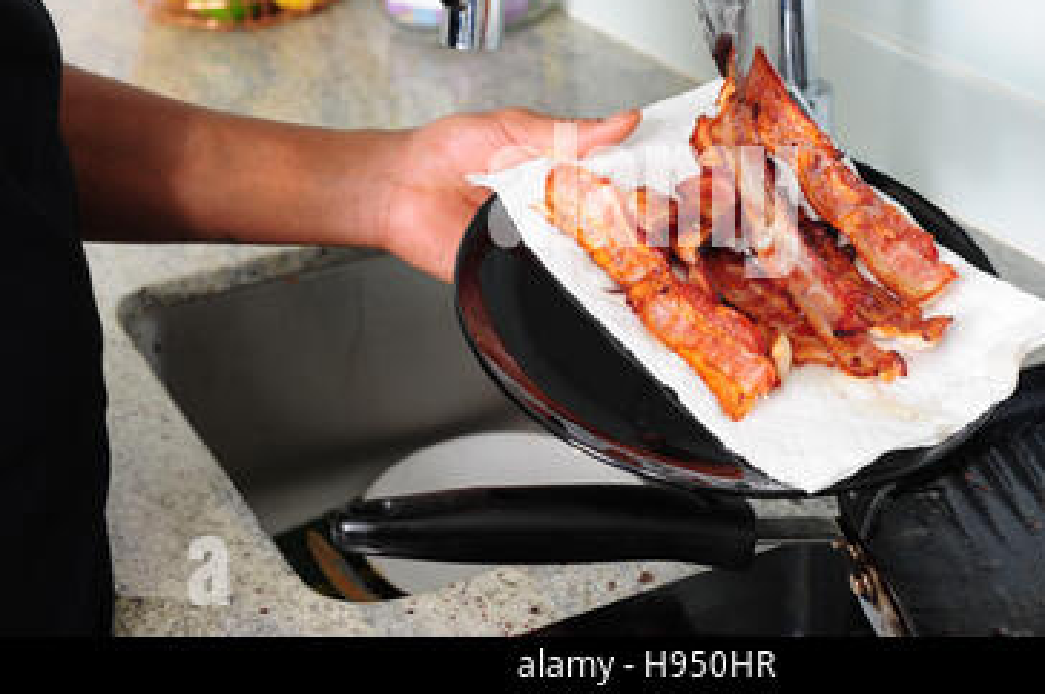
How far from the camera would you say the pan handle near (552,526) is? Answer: 39.0 inches
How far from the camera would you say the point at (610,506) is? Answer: 39.0 inches
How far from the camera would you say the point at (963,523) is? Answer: 38.7 inches
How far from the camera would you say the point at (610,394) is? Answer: 40.1 inches
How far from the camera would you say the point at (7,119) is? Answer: 40.0 inches
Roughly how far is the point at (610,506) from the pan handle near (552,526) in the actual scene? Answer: 1.1 inches
